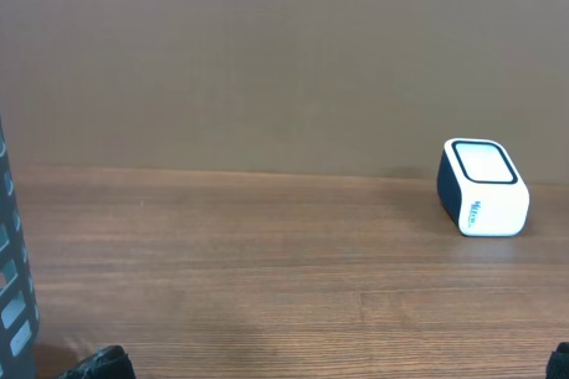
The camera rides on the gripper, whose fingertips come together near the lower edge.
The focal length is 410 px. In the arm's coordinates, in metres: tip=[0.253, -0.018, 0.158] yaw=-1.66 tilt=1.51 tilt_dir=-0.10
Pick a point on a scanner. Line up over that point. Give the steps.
Scanner: pixel (483, 187)
Spot straight below the gripper: below the image
Error right in the image ≈ 0.180 m
Error up in the image ≈ 0.379 m
Image right, in the arm's axes = (cos(yaw), sin(yaw)) = (cos(-1.66), sin(-1.66)) = (-0.089, -0.996)
Image up, in the arm's axes = (-sin(yaw), cos(yaw)) = (0.996, -0.089)
Move = error right * image right + error up * image up = 0.180 * (-0.089, -0.996) + 0.379 * (0.996, -0.089) = (0.361, -0.213) m
Target = tip + move = (0.253, -0.018) + (0.361, -0.213) = (0.614, -0.231) m
Distance to move = sqrt(0.361^2 + (-0.213)^2) = 0.419 m
Lined up already (within 0.02 m)? 0.419 >= 0.02, so no
